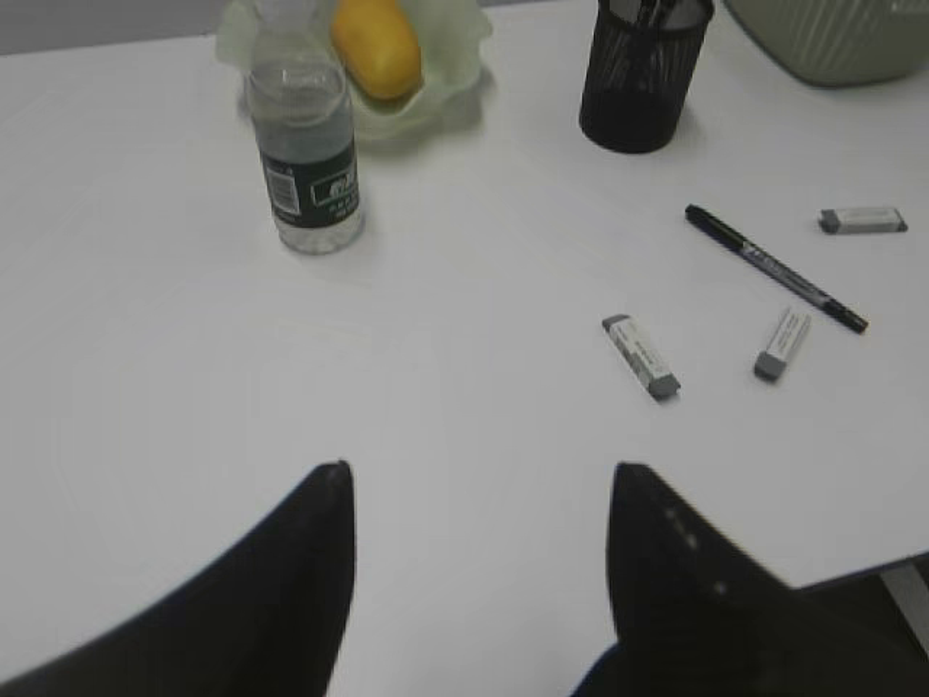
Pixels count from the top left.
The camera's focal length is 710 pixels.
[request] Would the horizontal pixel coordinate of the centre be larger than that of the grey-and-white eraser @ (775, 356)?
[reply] No.
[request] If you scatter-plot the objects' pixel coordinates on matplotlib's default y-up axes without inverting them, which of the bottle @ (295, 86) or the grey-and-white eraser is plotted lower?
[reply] The bottle.
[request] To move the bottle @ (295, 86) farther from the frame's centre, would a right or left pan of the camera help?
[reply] Right.
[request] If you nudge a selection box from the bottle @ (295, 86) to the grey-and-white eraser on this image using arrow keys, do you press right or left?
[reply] Right.
